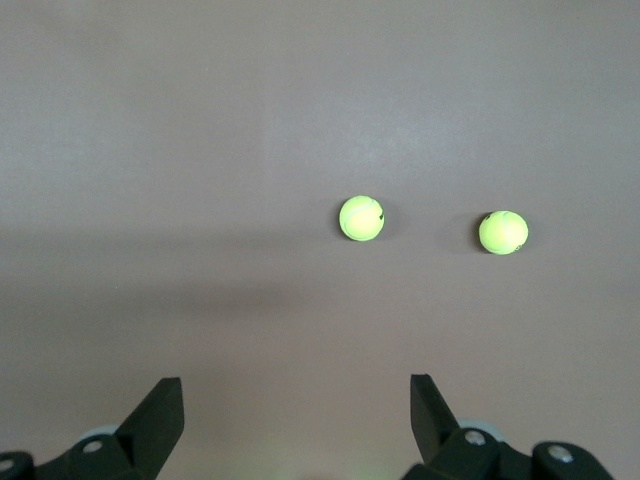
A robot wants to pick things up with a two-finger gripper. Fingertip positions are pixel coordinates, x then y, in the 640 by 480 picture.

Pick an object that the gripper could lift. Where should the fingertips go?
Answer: [[491, 259], [510, 205]]

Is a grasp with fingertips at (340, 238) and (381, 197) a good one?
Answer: Yes

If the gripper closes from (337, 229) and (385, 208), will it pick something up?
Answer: Yes

